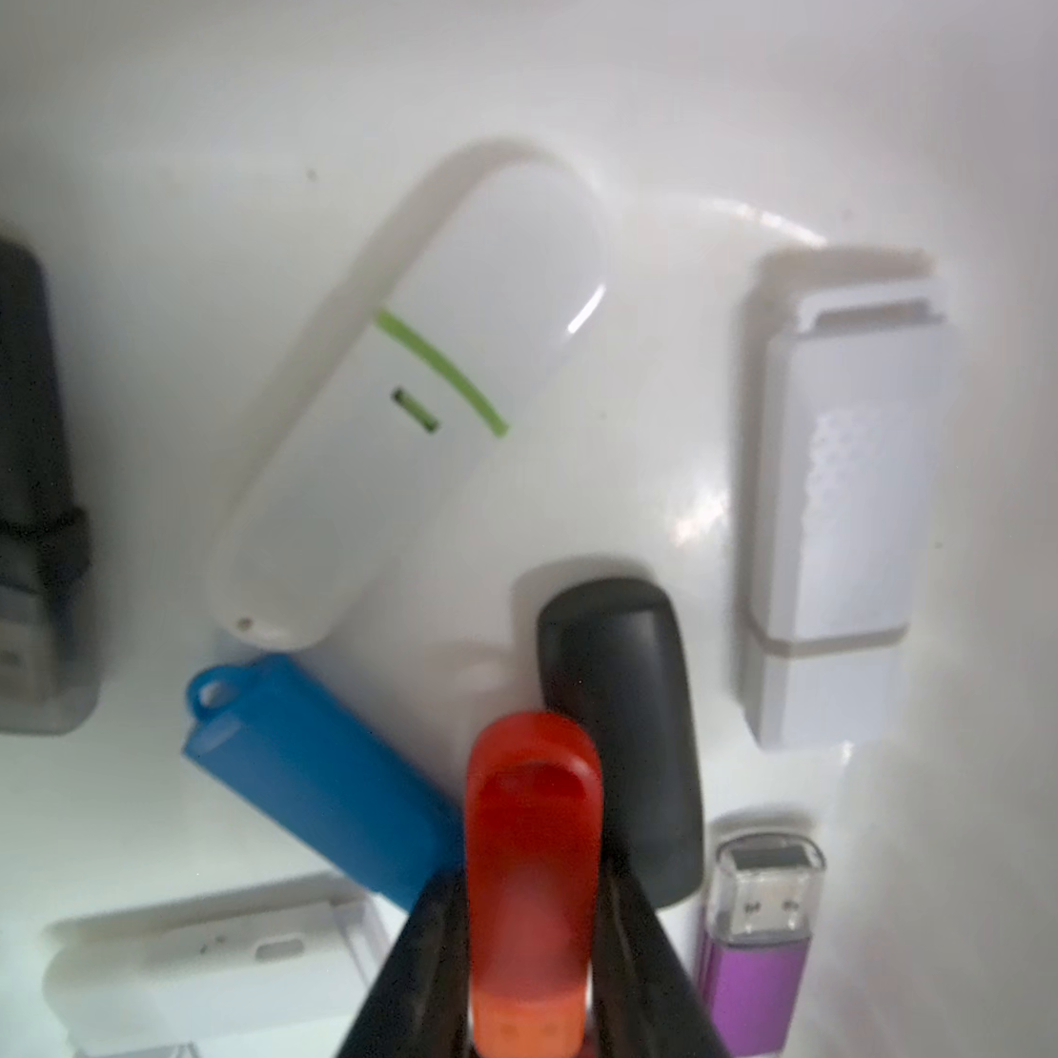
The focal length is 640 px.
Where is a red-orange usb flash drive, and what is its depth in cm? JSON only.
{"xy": [530, 839], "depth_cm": 8.3}
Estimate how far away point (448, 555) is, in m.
0.08
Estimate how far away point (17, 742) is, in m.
0.09
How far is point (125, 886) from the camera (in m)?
0.11
